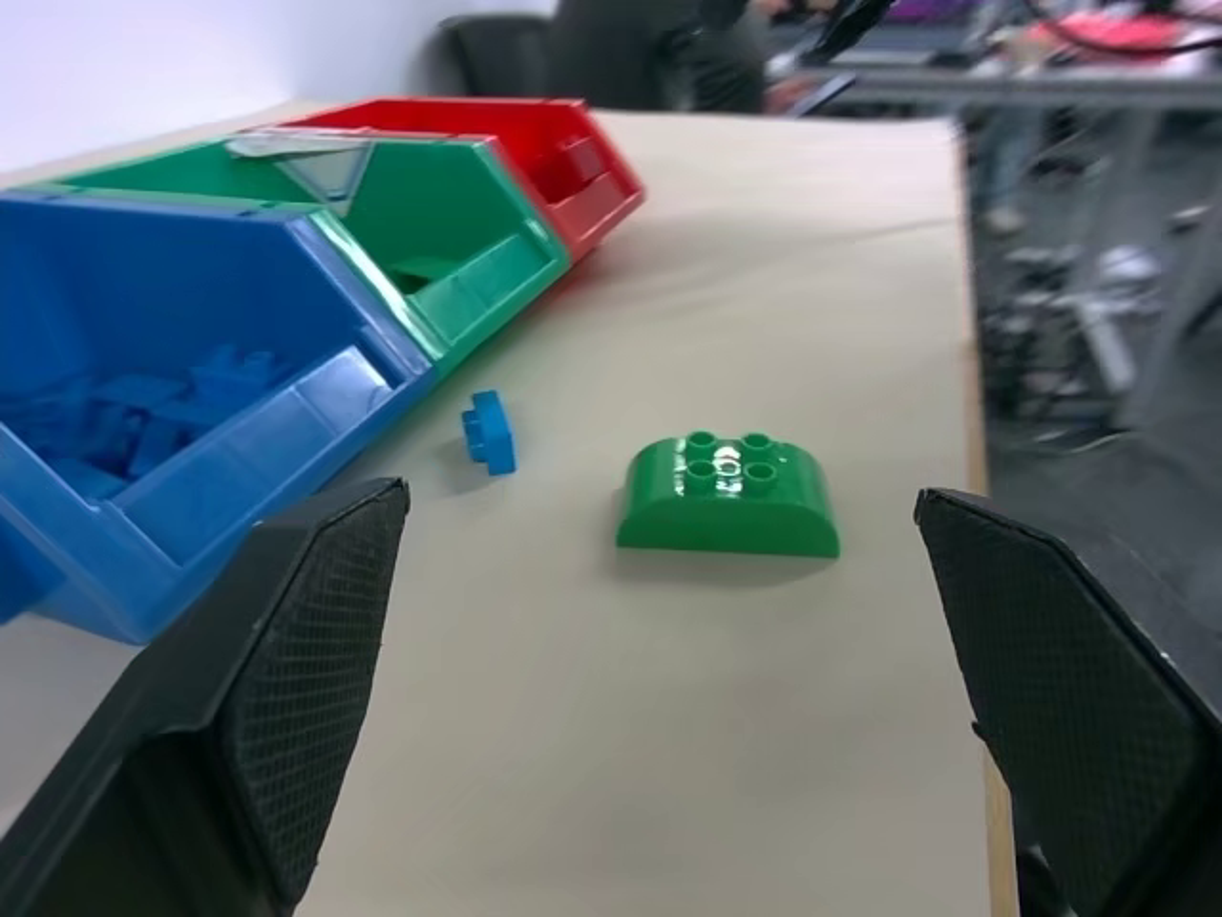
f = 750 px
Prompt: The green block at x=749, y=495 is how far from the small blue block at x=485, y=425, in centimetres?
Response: Approx. 9.5 centimetres

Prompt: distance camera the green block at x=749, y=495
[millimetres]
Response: Approx. 208 millimetres

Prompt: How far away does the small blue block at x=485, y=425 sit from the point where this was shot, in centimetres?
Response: Approx. 25.3 centimetres

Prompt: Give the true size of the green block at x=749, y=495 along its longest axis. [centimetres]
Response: Approx. 5.8 centimetres

